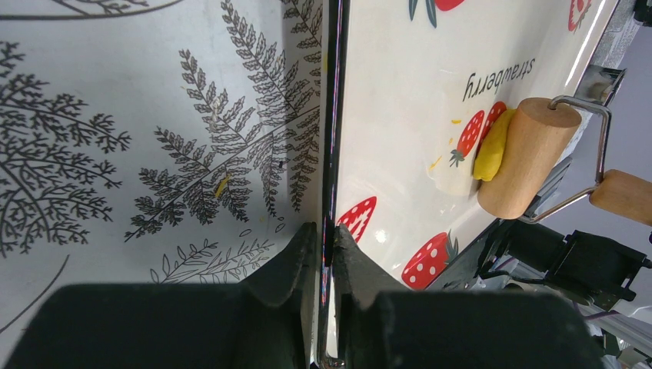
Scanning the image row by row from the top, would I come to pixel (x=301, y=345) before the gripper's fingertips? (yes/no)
No.
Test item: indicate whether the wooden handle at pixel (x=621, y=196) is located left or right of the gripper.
Right!
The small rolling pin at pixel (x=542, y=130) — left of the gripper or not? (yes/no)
no
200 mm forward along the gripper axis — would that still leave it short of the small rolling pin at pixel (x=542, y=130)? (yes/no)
no
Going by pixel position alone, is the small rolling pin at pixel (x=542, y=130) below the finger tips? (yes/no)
No.
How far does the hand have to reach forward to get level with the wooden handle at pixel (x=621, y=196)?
About 63 mm.
